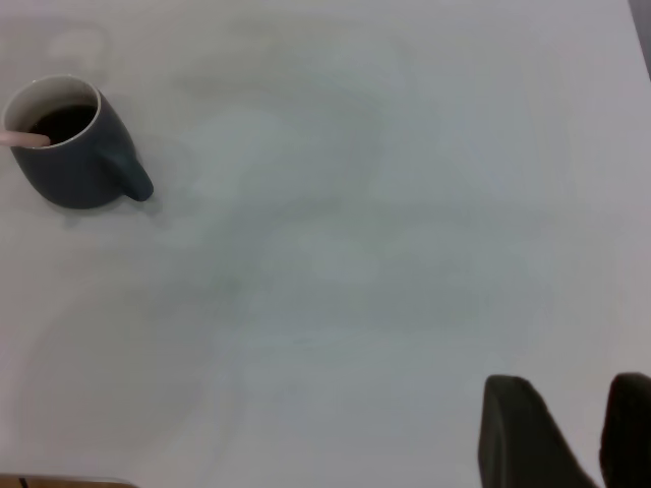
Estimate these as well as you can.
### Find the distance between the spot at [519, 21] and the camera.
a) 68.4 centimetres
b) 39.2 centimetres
a) 68.4 centimetres

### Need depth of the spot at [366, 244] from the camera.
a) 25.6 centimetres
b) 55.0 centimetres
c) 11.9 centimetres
b) 55.0 centimetres

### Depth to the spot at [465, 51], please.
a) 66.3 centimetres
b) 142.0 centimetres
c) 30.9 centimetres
a) 66.3 centimetres

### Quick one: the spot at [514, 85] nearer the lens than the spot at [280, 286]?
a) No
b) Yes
a) No

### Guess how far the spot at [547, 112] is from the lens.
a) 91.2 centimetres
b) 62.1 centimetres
b) 62.1 centimetres

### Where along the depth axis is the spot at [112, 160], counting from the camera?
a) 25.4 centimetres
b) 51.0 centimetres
b) 51.0 centimetres

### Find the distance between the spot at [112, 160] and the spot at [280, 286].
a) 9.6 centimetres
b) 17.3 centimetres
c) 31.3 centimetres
b) 17.3 centimetres

